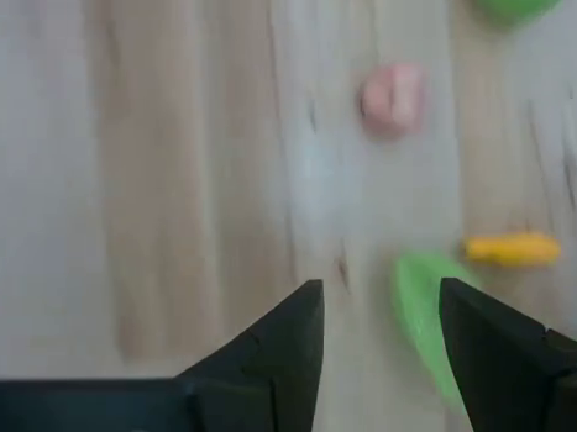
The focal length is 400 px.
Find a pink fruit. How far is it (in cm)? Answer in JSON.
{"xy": [389, 100], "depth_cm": 19.2}
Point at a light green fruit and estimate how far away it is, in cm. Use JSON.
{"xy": [424, 314], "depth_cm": 18.8}
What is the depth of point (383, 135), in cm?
21.0
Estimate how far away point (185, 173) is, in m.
0.18
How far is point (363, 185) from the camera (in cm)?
20.6
